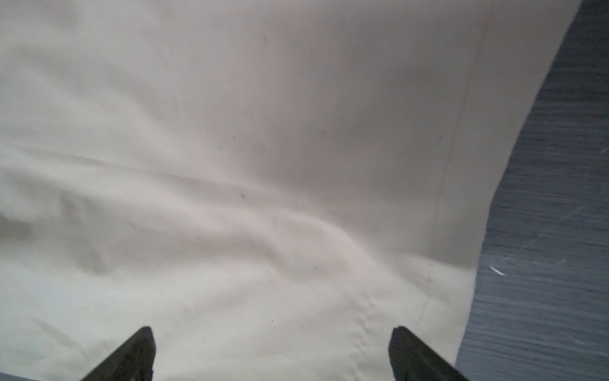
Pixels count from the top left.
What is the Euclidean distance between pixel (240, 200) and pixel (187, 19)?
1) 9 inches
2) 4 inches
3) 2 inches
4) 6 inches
2) 4 inches
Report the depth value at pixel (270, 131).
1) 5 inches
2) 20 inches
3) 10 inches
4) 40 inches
1) 5 inches
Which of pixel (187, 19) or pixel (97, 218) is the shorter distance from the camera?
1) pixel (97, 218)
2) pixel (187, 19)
2) pixel (187, 19)
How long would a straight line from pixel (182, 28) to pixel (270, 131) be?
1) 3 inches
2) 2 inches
1) 3 inches
